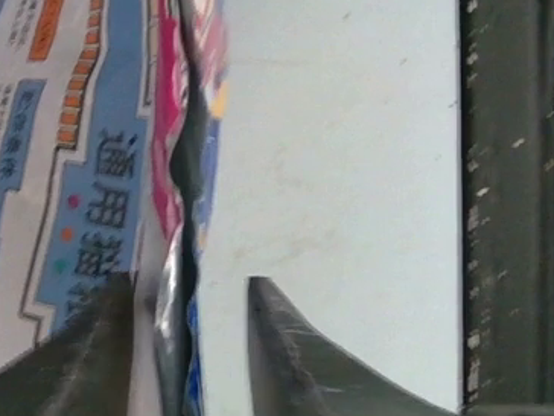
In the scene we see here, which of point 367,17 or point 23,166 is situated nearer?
point 23,166

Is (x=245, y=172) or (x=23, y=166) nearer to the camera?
(x=23, y=166)

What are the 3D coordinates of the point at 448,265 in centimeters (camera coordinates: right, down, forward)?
(10.7, 3.7, 43.1)

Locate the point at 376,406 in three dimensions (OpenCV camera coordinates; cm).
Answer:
(1.1, 2.3, 7.8)

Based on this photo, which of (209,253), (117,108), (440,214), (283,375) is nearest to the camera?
(283,375)

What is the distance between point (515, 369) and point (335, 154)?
183mm

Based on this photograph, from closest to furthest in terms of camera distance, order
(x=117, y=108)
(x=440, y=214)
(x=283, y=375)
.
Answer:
1. (x=283, y=375)
2. (x=117, y=108)
3. (x=440, y=214)

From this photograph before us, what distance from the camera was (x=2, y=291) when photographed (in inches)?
6.97

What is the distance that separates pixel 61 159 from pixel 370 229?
27.5 centimetres

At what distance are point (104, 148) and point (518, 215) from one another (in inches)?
13.22

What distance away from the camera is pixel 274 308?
0.390 ft

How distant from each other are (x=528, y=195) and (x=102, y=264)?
0.342 m

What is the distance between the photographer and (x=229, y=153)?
400 millimetres

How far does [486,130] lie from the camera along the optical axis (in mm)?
429

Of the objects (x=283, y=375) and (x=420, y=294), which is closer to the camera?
(x=283, y=375)

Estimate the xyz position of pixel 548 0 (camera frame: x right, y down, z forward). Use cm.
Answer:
(16.8, -13.0, 43.1)

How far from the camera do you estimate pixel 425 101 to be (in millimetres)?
423

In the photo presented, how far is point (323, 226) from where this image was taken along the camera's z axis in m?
0.414

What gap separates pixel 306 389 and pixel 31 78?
5.47 inches

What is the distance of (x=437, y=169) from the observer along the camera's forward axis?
1.400 ft

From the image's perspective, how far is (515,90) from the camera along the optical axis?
431 millimetres

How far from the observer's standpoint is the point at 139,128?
0.158m

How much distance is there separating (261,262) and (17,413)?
0.338 m
